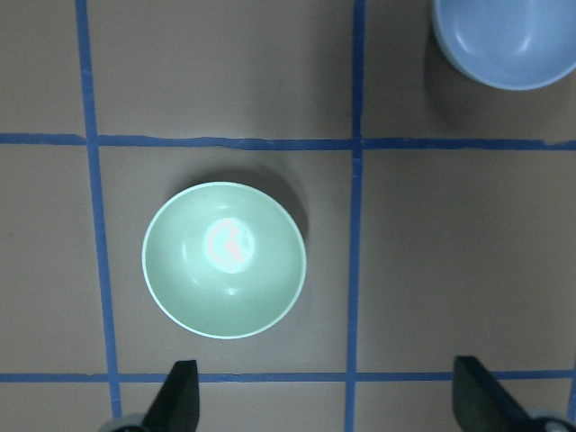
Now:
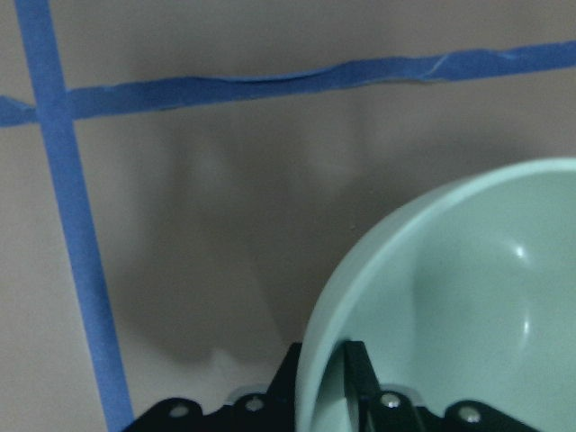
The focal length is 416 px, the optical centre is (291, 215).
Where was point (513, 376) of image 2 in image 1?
[280, 279]
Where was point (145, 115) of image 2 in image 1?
[141, 149]
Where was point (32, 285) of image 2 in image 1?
[91, 208]
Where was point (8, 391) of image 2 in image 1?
[77, 248]
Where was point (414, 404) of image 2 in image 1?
on the gripper
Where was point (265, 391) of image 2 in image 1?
on the gripper
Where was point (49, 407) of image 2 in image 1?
[91, 257]
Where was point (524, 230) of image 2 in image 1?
[285, 217]
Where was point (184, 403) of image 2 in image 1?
on the gripper
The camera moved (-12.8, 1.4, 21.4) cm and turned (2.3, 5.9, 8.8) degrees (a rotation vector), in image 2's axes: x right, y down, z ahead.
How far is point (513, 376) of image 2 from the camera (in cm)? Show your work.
Match in image 1: (280, 279)
Lens distortion: small
With the camera's turn undone = (280, 279) rotated by (-2.3, -5.9, -8.8) degrees = (248, 301)
Shift in x = 248 - 513 = -265 px
Pixels from centre = 248 - 291 = -43 px
Depth = (focal length · move right - pixels from centre · move ahead) / shift = (416 · (-12.8) - (-43) · 21.4) / (-265) = (-5324.8 - (-920.2)) / (-265) = -4404.6 / (-265) = 16.6 cm
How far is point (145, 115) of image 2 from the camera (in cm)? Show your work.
Match in image 1: (141, 149)
Lens distortion: small
With the camera's turn undone = (141, 149) rotated by (-2.3, -5.9, -8.8) degrees = (84, 191)
Shift in y = 191 - 115 = 76 px
Pixels from centre = 191 - 215 = -24 px
Depth = (focal length · move down - pixels from centre · move ahead) / shift = (416 · 1.4 - (-24) · 21.4) / 76 = (582.4 - (-513.6)) / 76 = 1096 / 76 = 14.4 cm
